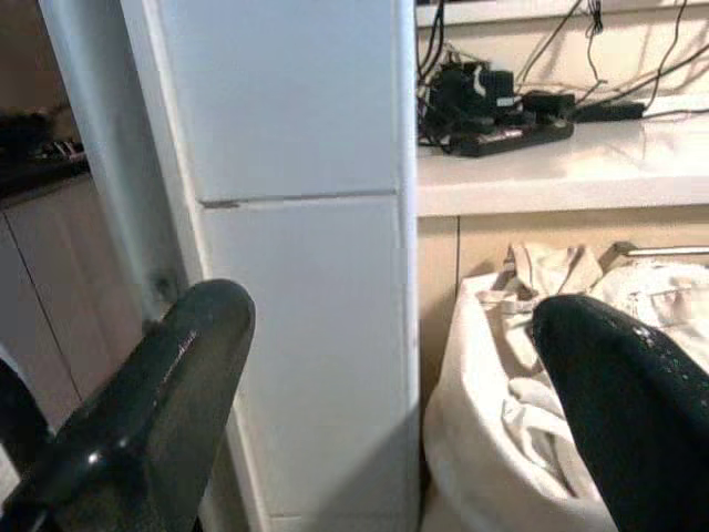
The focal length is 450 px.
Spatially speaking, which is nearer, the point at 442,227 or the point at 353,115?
the point at 353,115

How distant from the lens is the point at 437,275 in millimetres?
558

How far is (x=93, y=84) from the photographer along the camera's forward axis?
24.1 cm

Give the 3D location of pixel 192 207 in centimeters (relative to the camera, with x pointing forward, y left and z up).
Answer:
(27.4, 10.2, 3.6)

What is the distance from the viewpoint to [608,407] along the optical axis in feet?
0.248

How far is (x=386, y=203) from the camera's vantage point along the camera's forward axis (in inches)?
11.03

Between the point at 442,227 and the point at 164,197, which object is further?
the point at 442,227

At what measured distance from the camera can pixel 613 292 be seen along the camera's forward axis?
1.393 feet

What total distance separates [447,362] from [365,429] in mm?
85

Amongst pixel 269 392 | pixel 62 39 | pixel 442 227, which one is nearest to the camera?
pixel 62 39

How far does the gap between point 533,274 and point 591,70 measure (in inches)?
26.08

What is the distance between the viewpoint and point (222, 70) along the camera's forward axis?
0.246m

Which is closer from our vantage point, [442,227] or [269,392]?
[269,392]

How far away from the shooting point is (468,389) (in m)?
0.314

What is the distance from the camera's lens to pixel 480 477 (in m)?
0.275

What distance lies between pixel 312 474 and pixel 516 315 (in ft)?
0.741

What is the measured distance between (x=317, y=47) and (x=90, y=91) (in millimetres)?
126

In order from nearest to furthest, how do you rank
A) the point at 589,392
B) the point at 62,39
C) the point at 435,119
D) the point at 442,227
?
the point at 589,392 → the point at 62,39 → the point at 442,227 → the point at 435,119

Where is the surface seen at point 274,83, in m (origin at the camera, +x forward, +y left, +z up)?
(0.249, 0.047, 0.102)

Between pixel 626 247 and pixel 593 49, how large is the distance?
55.0 cm

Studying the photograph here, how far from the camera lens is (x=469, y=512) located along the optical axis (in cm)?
28.1

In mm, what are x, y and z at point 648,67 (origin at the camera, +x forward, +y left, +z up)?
(876, -569, 391)

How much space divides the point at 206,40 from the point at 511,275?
0.341 m
